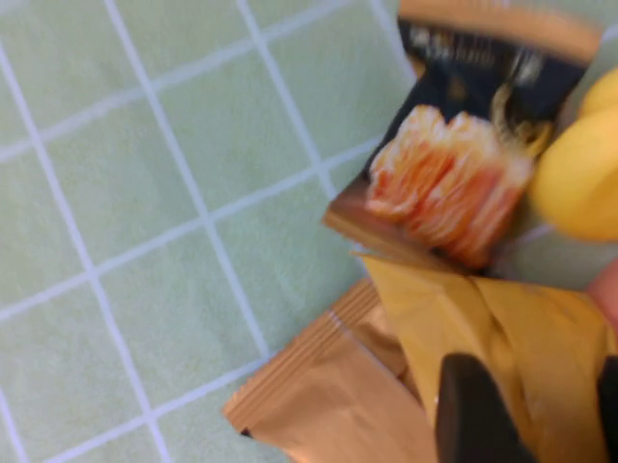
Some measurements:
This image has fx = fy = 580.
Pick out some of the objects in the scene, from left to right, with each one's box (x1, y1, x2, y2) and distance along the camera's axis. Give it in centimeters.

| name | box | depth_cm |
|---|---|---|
| brown snack packet | [223, 280, 436, 463] | 16.7 |
| brown snack packet | [323, 0, 602, 269] | 16.7 |
| yellow plastic object | [529, 106, 618, 241] | 16.4 |
| yellow plastic object | [579, 68, 618, 118] | 16.9 |
| pink object | [587, 259, 618, 334] | 15.9 |

